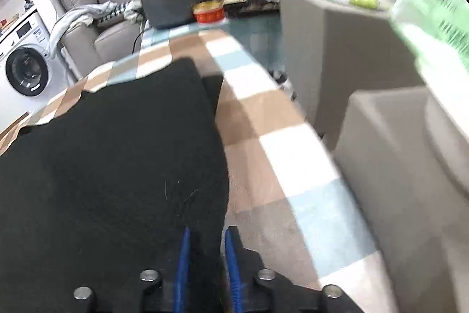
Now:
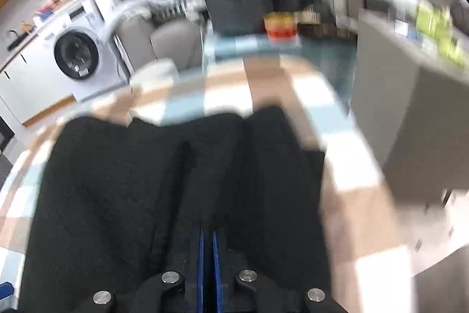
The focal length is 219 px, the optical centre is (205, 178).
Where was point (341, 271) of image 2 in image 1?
[247, 147]
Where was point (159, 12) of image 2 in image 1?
[100, 17]
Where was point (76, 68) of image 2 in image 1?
[28, 85]
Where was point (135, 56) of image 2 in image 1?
[82, 62]
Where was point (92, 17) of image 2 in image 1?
[38, 31]
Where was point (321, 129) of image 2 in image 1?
[224, 68]
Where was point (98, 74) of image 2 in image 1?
[49, 86]
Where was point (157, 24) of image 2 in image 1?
[100, 30]
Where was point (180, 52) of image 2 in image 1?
[122, 51]
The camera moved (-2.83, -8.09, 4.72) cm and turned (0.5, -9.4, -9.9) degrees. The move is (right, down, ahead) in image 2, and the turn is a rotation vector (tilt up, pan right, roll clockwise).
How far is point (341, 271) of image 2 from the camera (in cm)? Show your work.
In image 1: (247, 147)
Lens distortion: too large to triangulate
Estimated depth ≈ 12.3 cm
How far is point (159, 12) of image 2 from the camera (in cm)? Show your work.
In image 1: (100, 17)
Lens distortion: too large to triangulate
Estimated depth ≈ 112.1 cm
